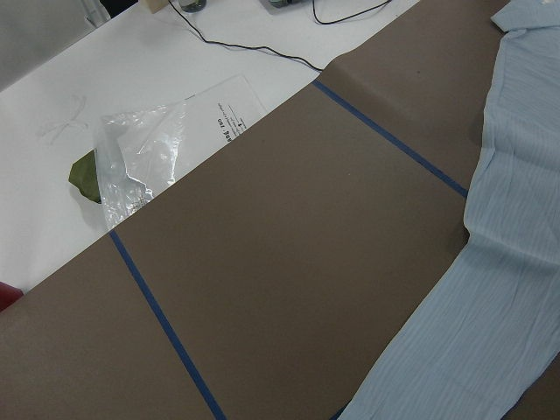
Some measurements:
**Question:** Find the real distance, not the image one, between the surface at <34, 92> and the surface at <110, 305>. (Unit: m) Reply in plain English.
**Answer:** Roughly 0.721 m in a straight line.

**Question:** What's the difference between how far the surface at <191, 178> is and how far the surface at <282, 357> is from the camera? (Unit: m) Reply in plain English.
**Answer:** About 0.158 m further away.

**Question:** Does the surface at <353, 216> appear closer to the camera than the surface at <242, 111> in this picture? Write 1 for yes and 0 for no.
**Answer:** 1

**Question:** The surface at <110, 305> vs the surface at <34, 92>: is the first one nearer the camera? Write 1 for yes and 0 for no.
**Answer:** 1

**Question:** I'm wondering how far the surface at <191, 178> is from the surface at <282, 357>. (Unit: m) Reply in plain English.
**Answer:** 0.305 m

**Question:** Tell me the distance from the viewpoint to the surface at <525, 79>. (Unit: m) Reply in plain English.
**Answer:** The camera is 0.586 m from the surface at <525, 79>.

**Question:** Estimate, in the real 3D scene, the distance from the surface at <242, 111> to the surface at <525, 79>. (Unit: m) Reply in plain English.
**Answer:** My estimate is 0.489 m.

